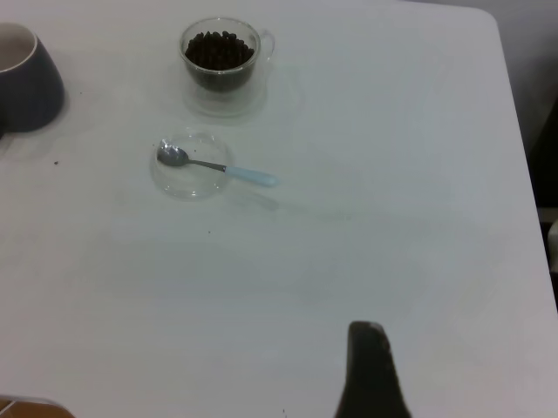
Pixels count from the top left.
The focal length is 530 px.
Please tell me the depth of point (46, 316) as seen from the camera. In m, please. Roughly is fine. Estimated at 0.47 m.
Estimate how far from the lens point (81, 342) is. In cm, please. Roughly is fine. Maybe 46 cm.
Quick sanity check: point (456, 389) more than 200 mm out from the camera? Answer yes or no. Yes.
